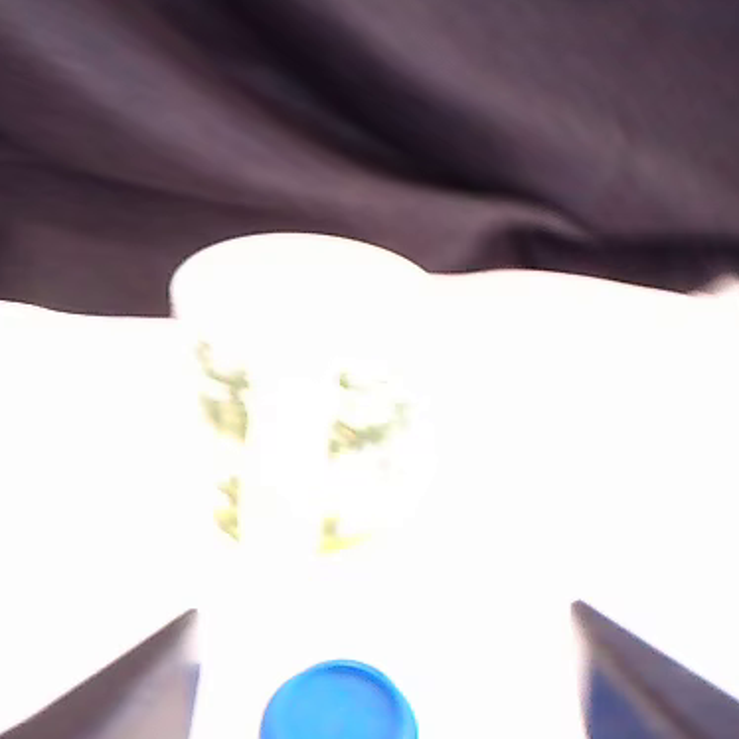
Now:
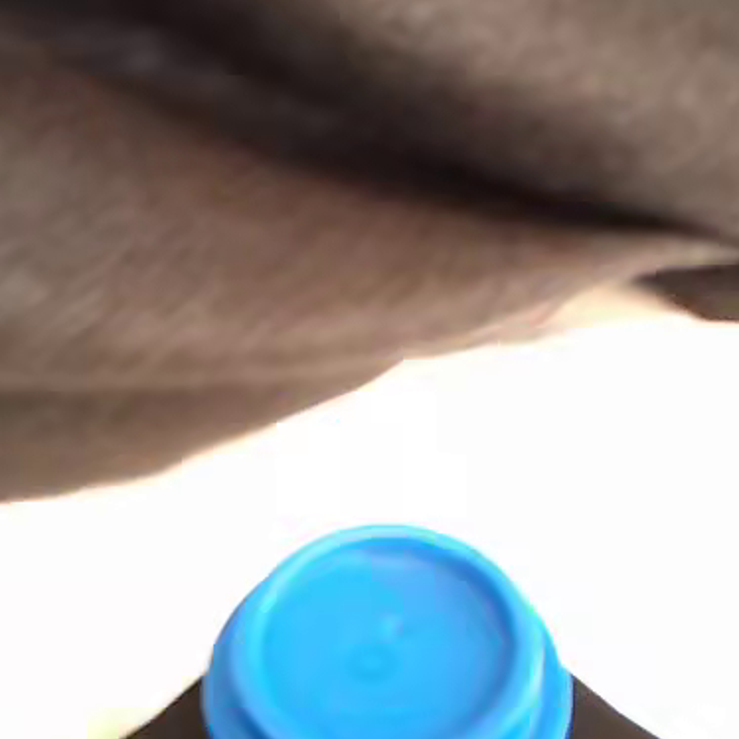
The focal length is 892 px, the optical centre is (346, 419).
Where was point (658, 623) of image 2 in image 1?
[521, 375]
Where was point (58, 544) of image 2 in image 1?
[154, 331]
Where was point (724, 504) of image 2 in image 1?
[572, 335]
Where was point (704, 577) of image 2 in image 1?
[553, 361]
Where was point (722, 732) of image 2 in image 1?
[551, 414]
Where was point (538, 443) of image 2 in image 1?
[459, 308]
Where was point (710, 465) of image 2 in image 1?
[567, 319]
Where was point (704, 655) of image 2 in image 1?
[547, 388]
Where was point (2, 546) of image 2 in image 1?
[120, 331]
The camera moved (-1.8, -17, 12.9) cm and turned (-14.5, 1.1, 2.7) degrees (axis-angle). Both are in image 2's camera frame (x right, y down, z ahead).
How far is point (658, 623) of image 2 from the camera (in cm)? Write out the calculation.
In image 1: (521, 375)
Lens distortion: small
With the camera's turn undone = (521, 375) rotated by (14.5, -1.1, -2.7) degrees = (503, 133)
Shift in y = 133 - 623 = -490 px
Pixels from centre = 133 - 419 = -286 px
Depth = (focal length × move down - pixels from centre × move ahead) / shift = (892 × (-17) - (-286) × 12.9) / (-490) = (-15164 - (-3689.4)) / (-490) = -11474.6 / (-490) = 23.4 cm
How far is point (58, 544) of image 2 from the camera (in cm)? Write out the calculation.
In image 1: (154, 331)
Lens distortion: small
With the camera's turn undone = (154, 331) rotated by (14.5, -1.1, -2.7) degrees = (114, 102)
Shift in y = 102 - 544 = -442 px
Pixels from centre = 102 - 419 = -317 px
Depth = (focal length × move down - pixels from centre × move ahead) / shift = (892 × (-17) - (-317) × 12.9) / (-442) = (-15164 - (-4089.3)) / (-442) = -11074.7 / (-442) = 25.1 cm
